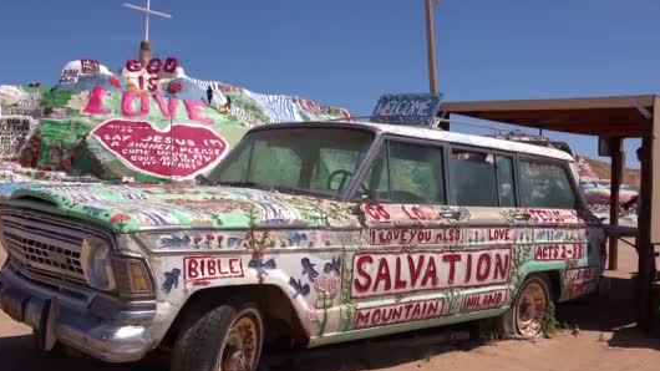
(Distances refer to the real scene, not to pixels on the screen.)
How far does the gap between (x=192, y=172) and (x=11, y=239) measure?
1779 cm

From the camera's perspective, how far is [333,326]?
4.15 meters

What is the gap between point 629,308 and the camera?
8.20 m

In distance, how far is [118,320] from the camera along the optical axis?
3.21 m

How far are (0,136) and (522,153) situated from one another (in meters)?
20.4

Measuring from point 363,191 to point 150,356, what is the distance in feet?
5.48

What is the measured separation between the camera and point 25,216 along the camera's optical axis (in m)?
3.83

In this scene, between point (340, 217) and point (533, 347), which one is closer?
point (340, 217)

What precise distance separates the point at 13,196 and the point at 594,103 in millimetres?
5448

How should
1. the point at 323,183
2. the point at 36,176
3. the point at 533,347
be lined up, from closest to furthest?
the point at 323,183, the point at 533,347, the point at 36,176

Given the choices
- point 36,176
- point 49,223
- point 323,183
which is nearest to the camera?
point 49,223

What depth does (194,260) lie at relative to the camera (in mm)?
3430

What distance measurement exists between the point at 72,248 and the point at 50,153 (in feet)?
64.0

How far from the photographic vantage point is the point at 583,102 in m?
7.00

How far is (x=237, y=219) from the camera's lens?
366cm

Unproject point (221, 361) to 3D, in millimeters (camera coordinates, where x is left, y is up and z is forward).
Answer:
(592, -957, 3718)

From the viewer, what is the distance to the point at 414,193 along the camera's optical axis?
16.2 ft

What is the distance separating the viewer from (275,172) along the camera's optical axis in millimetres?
4755

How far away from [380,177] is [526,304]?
2.42m

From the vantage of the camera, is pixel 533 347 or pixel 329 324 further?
pixel 533 347

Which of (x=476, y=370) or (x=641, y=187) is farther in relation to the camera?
(x=641, y=187)

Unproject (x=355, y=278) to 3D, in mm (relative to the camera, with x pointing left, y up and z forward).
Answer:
(-161, -583, 4310)

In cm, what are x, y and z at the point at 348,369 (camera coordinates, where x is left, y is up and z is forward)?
(-13, -130, 486)
